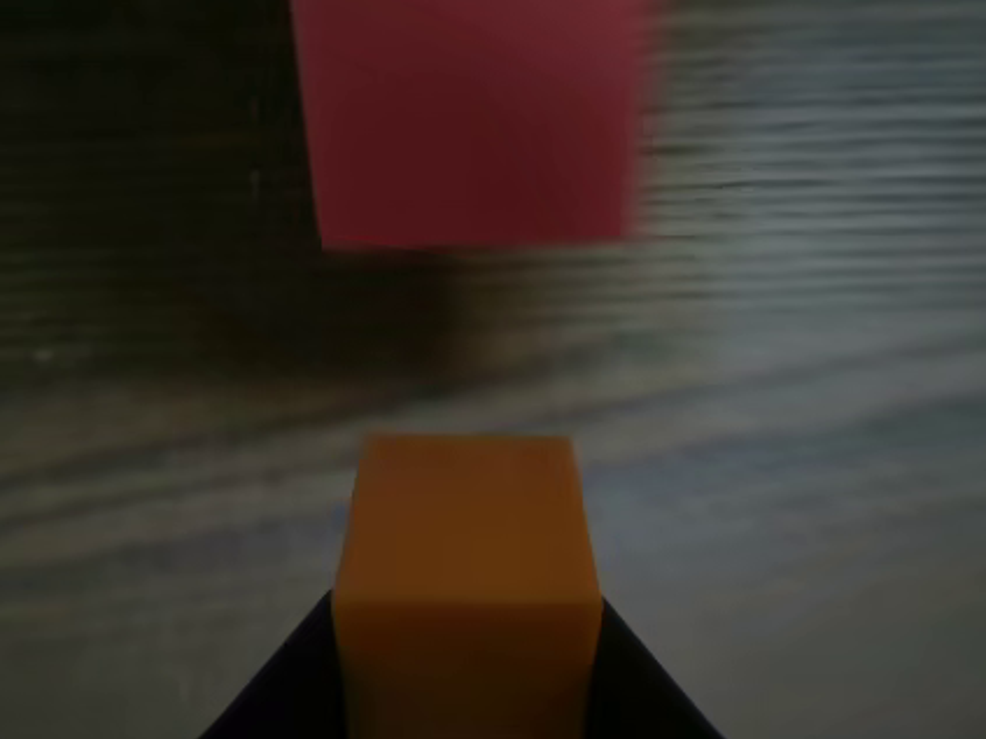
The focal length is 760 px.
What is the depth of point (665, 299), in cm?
12.2
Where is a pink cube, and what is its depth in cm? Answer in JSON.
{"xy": [472, 87], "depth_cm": 5.6}
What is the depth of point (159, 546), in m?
0.146
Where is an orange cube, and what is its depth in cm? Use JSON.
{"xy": [467, 553], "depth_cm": 8.3}
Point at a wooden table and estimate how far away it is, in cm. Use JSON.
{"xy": [938, 406], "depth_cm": 13.1}
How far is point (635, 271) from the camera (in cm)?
12.0
